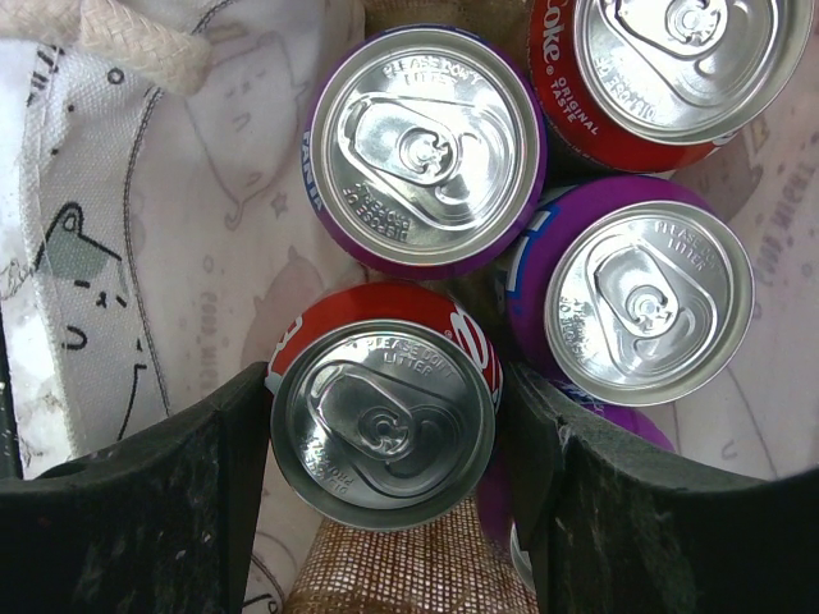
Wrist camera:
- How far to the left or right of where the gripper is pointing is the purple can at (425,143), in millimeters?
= right by 10
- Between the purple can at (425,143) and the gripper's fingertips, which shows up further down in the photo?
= the gripper's fingertips
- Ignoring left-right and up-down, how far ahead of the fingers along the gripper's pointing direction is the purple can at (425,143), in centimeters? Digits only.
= 2.4
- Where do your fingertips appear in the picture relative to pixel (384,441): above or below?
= above
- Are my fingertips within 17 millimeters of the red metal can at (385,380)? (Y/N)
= N
